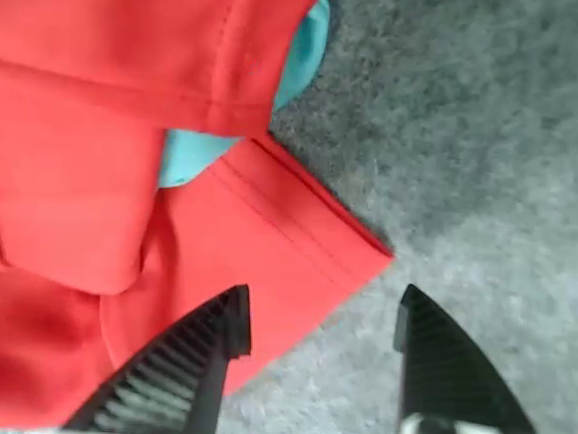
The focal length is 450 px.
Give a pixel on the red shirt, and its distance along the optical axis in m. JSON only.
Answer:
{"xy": [107, 180], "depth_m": 0.105}

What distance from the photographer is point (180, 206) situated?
14.8 cm

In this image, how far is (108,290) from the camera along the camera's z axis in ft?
0.455

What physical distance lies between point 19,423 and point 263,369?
81 millimetres

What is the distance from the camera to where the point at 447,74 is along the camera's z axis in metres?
0.128

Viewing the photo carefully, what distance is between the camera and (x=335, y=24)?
12.8cm

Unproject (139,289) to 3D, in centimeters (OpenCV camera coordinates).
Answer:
(-5.0, 2.4, 15.0)

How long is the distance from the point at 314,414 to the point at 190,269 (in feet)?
0.244

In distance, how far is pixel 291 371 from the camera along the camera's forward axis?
0.554 feet

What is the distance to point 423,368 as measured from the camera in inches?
3.69

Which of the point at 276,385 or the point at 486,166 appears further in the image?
the point at 276,385

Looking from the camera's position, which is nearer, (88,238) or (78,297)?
(88,238)

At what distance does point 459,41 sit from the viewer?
0.410ft

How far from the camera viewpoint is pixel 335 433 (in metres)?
0.175

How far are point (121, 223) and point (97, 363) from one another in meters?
0.058

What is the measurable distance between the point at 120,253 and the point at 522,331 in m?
0.127

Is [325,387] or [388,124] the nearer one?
[388,124]

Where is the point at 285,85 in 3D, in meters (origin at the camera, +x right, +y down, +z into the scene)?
(-0.001, -0.035, 0.122)
